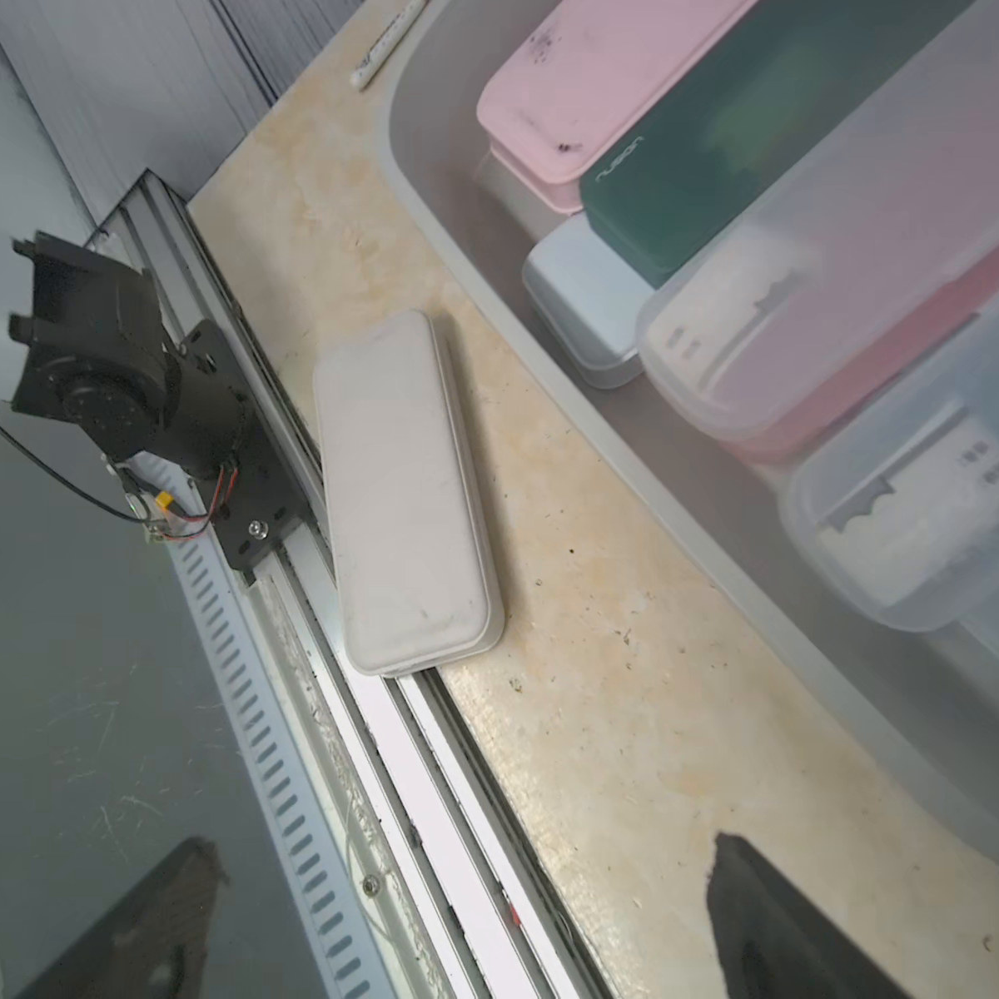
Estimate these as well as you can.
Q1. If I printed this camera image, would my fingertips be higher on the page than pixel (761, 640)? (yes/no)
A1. No.

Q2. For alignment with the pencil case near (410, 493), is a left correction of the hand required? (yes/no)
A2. Yes

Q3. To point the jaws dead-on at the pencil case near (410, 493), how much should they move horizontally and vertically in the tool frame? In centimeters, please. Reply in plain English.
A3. To center the pencil case near (410, 493) on the tool axis, the gripper moves 3.4 centimeters to the left and 4.0 centimeters down.

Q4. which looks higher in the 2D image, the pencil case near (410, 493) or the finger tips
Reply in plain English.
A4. In the 2D image, the pencil case near (410, 493) appears higher than the finger tips.

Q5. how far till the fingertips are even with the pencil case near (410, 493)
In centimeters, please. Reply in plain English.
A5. In the gripper's forward direction, the gap from the tips to the pencil case near (410, 493) measures 23.0 centimeters.

